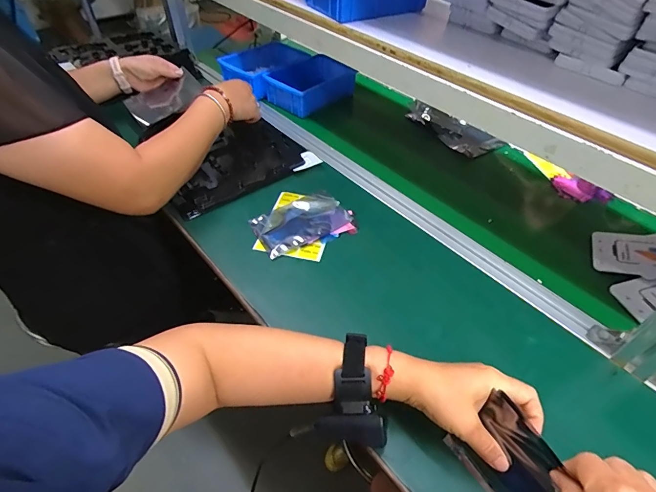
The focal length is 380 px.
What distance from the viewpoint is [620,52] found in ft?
1.524

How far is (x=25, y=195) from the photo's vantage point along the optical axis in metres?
0.469

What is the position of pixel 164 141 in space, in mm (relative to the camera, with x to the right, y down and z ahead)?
(-233, -148, 543)

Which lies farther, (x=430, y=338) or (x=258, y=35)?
(x=258, y=35)

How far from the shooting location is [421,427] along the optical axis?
1.334 ft

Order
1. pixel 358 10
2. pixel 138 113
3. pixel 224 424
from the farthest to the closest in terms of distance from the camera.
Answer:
1. pixel 224 424
2. pixel 138 113
3. pixel 358 10

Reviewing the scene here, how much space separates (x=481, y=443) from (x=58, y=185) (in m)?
0.549

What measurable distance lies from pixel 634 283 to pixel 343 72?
2.308 ft

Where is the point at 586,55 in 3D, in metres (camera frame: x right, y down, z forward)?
(0.331, -0.244, 0.489)

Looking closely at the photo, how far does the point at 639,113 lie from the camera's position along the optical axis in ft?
1.776

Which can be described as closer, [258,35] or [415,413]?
[415,413]

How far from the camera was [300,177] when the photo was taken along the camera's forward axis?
68.9 centimetres

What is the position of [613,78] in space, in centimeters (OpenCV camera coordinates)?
(35.9, -21.1, 48.0)

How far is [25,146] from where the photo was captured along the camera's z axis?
0.418 m

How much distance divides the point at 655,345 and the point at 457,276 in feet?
0.719

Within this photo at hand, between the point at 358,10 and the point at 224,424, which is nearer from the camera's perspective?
the point at 358,10

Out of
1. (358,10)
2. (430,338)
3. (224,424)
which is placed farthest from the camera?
(224,424)

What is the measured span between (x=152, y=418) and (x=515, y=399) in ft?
1.028

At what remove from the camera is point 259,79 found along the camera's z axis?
2.730ft

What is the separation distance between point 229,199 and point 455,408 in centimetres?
46.1

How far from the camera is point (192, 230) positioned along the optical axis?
619 mm

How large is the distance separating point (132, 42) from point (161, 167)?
0.621 meters

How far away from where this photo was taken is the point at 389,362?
0.367 metres
